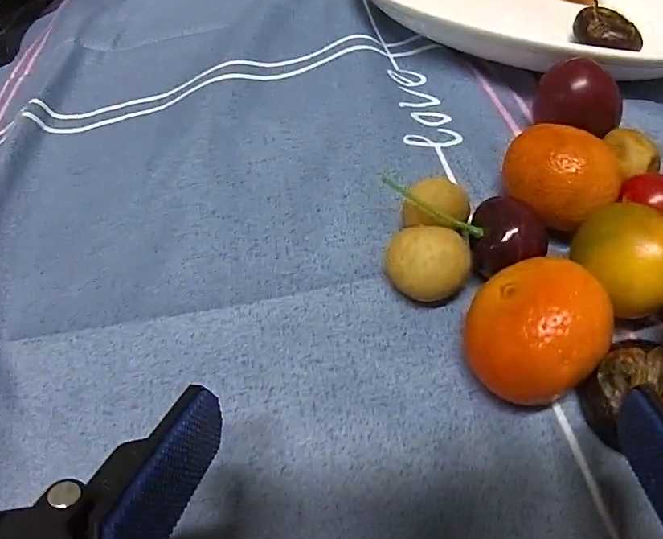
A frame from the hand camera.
At what distance from the camera does the spot at column 154, row 257 appear? Reply in plain English.
Around 18.0 cm.
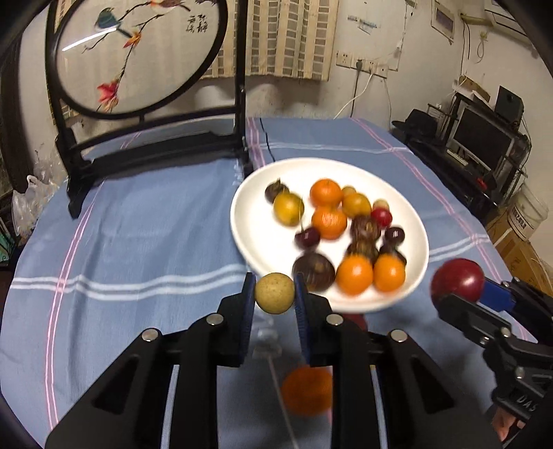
At what distance from the camera does the spot at column 194, row 332 appear? Reply in plain English.
Around 6.9 cm.
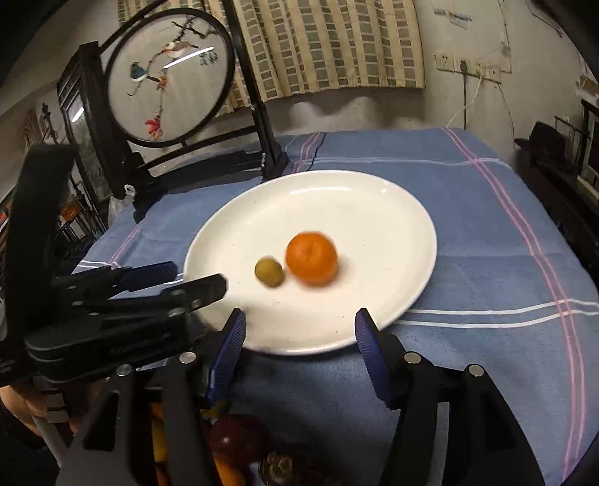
At what distance from the camera does the spot at column 219, row 287 appear? Reply in plain English.
Around 14.9 cm.
